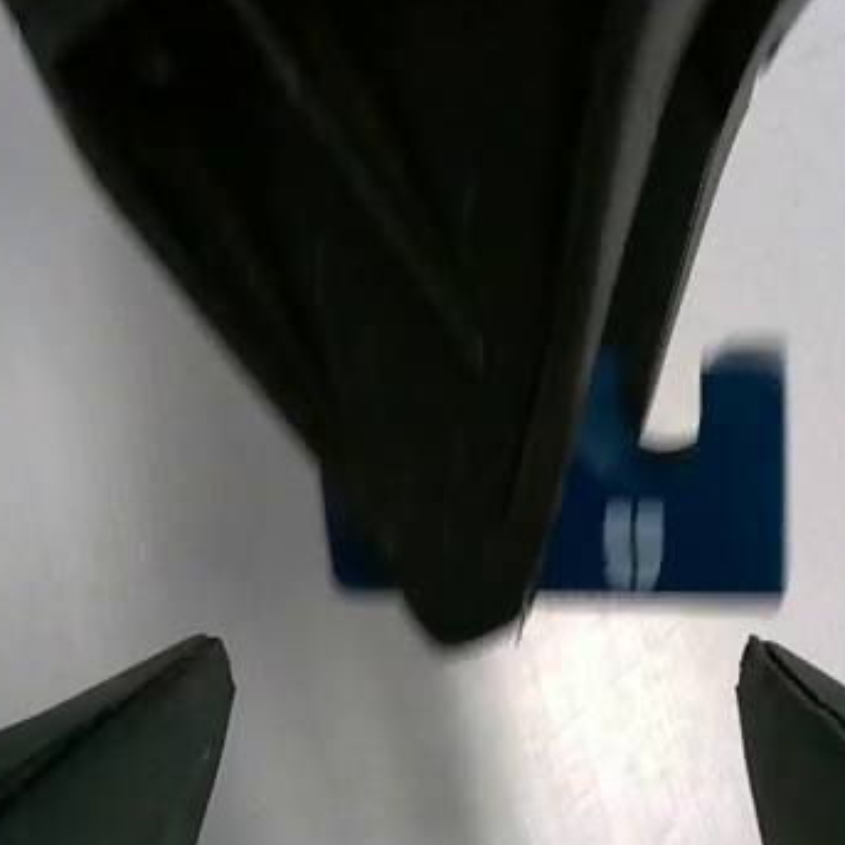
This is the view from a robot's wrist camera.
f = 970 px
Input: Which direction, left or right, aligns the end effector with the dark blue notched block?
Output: right
